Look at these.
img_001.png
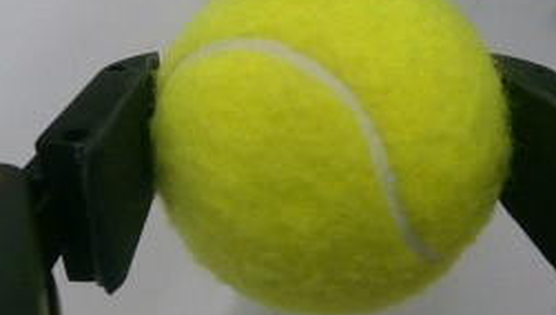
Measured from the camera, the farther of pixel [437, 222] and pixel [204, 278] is pixel [204, 278].
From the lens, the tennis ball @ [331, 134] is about 3.0 inches away.
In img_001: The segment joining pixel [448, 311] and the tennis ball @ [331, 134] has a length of 5.7 inches.
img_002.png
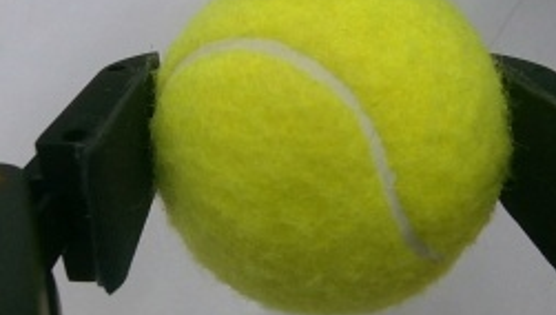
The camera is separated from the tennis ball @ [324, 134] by 3.0 inches.
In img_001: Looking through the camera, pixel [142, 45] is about 9.0 inches away.
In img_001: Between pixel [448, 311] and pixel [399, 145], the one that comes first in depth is pixel [399, 145].
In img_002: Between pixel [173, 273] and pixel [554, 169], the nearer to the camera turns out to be pixel [554, 169].
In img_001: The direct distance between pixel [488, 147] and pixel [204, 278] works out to 5.3 inches.
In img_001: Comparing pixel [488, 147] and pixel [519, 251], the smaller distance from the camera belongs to pixel [488, 147].
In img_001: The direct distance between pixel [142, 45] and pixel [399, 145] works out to 7.1 inches.
